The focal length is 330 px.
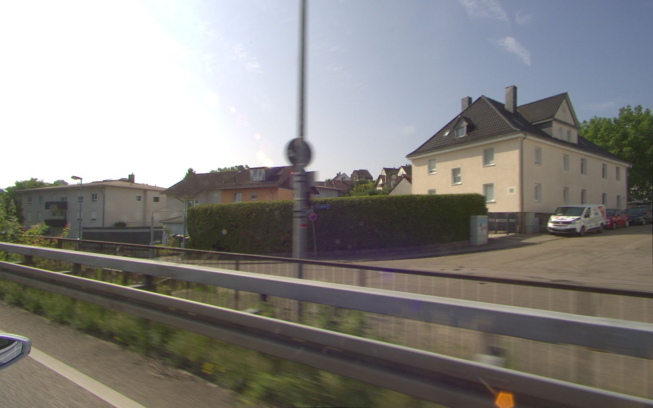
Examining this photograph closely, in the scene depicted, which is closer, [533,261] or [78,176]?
[533,261]

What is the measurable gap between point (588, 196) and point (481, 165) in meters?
12.2

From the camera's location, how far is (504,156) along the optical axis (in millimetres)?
25014

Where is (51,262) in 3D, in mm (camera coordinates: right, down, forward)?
(-5283, 969, 6410)

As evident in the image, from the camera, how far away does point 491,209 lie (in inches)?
1014

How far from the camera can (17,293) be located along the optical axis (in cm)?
563

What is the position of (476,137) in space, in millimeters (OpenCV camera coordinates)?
(12088, -5684, 26982)

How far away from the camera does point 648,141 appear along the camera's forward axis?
1675 inches

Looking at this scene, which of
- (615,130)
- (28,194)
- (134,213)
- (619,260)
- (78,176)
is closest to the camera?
(619,260)

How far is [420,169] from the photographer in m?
31.9

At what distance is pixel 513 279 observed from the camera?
9.80 m

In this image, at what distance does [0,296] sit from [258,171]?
3509 centimetres

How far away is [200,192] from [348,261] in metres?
30.1

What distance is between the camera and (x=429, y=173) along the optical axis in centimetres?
3120

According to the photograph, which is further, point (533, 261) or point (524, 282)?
point (533, 261)

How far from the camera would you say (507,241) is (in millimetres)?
20700

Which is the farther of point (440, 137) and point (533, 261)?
point (440, 137)

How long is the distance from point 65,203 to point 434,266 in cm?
5984

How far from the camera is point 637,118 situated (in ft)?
146

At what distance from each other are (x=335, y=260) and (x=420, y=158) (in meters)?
18.1

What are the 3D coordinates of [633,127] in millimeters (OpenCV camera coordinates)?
(39008, -10087, 42473)

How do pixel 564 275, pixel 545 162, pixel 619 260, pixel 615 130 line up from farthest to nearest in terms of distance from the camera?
pixel 615 130 → pixel 545 162 → pixel 619 260 → pixel 564 275

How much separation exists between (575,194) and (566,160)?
2.96 meters
